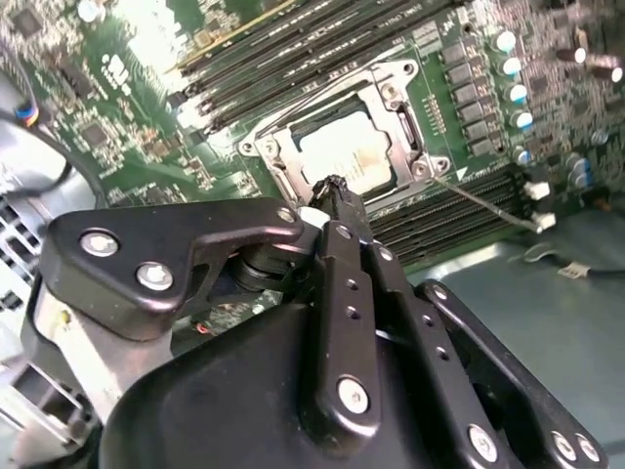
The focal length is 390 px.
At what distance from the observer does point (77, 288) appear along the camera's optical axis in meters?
0.070

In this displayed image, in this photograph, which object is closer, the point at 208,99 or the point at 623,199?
the point at 208,99

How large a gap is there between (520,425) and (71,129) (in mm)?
246

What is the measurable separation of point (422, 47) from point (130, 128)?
162 mm

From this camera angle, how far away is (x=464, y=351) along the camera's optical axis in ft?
0.350

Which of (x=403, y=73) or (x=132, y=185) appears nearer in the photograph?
(x=403, y=73)

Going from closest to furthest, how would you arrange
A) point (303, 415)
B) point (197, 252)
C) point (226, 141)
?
point (303, 415), point (197, 252), point (226, 141)

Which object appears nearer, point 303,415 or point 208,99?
point 303,415

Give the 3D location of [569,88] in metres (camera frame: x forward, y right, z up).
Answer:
(0.198, 0.134, 0.074)

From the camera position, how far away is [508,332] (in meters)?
0.190

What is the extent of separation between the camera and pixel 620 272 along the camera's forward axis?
183 mm

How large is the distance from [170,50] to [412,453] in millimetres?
203

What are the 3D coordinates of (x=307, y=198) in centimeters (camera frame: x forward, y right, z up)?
(22.5, -0.2, 1.9)

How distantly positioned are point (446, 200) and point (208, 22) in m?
0.160

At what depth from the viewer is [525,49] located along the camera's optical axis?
0.190 m

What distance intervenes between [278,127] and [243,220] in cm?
11.7

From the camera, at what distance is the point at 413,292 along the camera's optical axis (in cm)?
12.2

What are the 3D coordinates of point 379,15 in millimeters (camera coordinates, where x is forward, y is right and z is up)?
(183, 33, 103)

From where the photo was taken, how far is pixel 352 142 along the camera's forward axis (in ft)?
0.679

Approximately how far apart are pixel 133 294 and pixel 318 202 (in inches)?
4.20

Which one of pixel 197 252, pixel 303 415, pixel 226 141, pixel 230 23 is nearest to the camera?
pixel 303 415

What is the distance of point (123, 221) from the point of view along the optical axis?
8.3 cm

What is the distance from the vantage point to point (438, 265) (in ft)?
0.822
